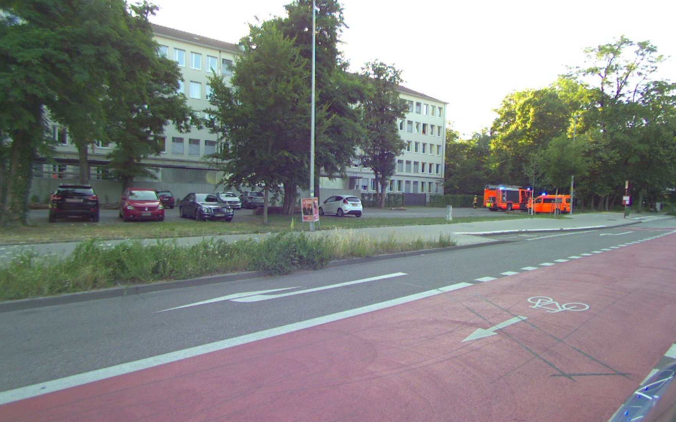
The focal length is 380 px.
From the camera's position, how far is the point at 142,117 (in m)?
28.6

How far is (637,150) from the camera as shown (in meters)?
44.8

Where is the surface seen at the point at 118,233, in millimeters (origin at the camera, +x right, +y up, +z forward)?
(-6414, -642, 11251)

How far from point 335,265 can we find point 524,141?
61.7 meters

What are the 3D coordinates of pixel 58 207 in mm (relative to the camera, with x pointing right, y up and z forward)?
(-11676, 138, 16074)

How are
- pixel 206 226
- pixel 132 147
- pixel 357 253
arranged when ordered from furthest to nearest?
pixel 132 147 → pixel 206 226 → pixel 357 253

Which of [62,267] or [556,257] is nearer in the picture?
[62,267]

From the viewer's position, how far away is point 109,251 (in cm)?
698

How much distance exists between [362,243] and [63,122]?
1354 cm

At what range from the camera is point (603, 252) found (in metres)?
11.3

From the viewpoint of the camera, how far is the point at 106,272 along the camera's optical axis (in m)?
6.49

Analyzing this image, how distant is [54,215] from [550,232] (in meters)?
22.6

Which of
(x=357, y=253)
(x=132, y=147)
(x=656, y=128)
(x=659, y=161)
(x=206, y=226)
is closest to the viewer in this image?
(x=357, y=253)

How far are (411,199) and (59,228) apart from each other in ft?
141

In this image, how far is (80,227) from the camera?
13897 millimetres

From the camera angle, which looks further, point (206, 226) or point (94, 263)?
point (206, 226)

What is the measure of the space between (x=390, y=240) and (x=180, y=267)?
20.1 feet

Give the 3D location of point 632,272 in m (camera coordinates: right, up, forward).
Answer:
(6.29, -1.25, 8.21)

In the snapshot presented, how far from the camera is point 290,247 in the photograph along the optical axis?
8569mm

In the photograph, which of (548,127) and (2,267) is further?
(548,127)

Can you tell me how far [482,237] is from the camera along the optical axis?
1473 centimetres

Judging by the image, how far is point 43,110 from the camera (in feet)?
41.6

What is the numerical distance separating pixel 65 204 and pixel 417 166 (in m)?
54.9
